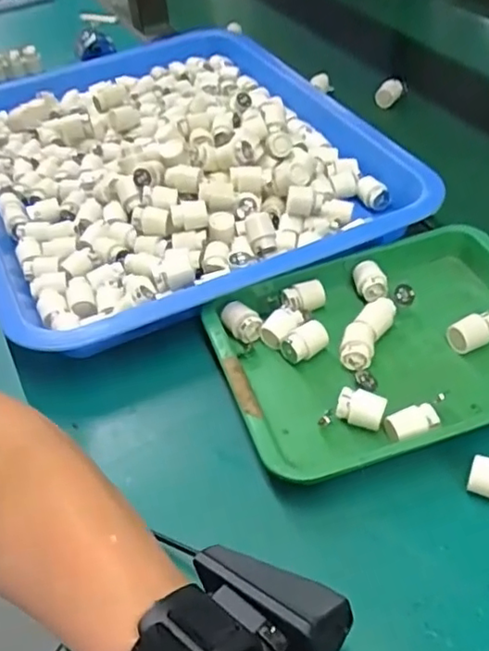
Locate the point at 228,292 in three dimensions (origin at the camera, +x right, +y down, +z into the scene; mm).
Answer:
(-11, -22, 415)

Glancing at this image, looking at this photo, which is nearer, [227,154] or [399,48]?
[227,154]

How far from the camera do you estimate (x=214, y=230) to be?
0.476 meters

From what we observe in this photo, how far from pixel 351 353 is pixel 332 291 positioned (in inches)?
2.92

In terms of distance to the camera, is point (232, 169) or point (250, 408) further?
point (232, 169)

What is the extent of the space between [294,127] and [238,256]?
0.204 m

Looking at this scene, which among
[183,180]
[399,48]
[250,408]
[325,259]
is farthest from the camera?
[399,48]

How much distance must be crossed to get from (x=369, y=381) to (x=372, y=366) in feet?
0.057

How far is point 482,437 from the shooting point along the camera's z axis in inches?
13.59

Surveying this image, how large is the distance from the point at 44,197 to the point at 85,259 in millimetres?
108

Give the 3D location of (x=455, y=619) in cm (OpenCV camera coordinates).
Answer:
(10.1, 14.1, 27.8)

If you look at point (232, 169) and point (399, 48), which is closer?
point (232, 169)

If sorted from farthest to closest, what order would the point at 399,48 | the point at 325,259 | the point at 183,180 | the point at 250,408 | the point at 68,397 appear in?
the point at 399,48, the point at 183,180, the point at 325,259, the point at 68,397, the point at 250,408

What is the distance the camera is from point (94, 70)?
0.713 metres

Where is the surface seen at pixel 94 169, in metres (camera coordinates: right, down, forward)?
(-0.135, -0.140, 0.567)

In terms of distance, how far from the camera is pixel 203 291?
41.0cm

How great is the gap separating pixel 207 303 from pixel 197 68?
409 millimetres

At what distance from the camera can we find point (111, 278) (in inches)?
17.84

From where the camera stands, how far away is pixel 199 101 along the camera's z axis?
0.607 metres

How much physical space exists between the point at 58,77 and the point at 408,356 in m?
0.543

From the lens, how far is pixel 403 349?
0.407m

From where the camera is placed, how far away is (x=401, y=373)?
39.7cm

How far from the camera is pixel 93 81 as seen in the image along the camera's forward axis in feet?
2.351
